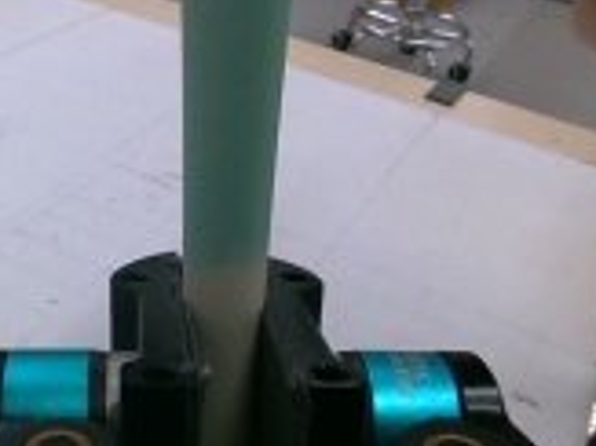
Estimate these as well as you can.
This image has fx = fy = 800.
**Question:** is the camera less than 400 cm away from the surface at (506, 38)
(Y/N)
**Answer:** Y

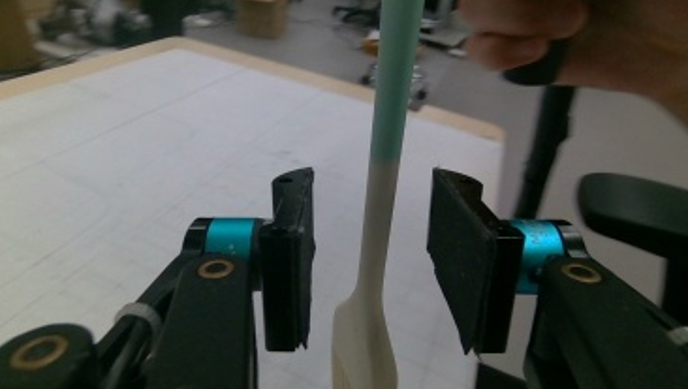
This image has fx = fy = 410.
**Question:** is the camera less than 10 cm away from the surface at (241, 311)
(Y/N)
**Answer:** Y

